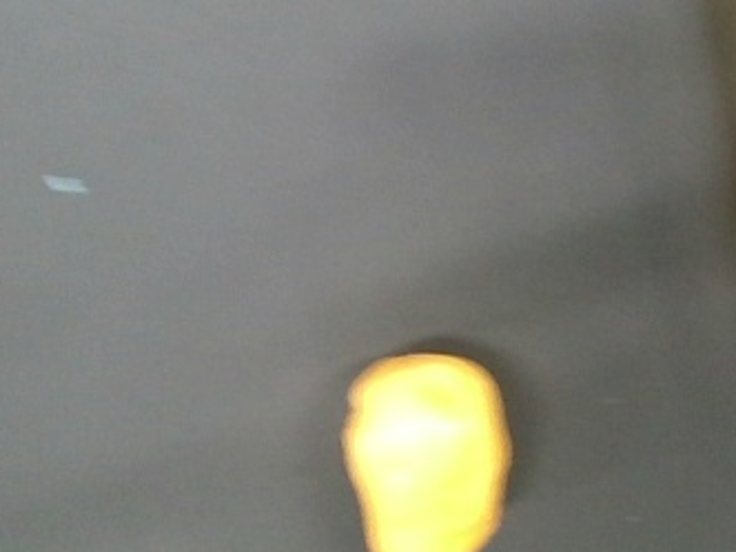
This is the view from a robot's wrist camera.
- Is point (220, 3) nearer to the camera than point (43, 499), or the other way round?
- Looks like point (220, 3).
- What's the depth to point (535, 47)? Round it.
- I'd estimate 12 inches.
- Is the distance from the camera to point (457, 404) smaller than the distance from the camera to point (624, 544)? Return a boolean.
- True
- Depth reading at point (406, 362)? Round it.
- Approximately 13 inches.
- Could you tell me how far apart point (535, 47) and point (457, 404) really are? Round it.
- That's roughly 5 inches.
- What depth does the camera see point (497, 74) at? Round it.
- The camera is 12 inches from point (497, 74).
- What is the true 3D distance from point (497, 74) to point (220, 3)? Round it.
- That's roughly 4 inches.
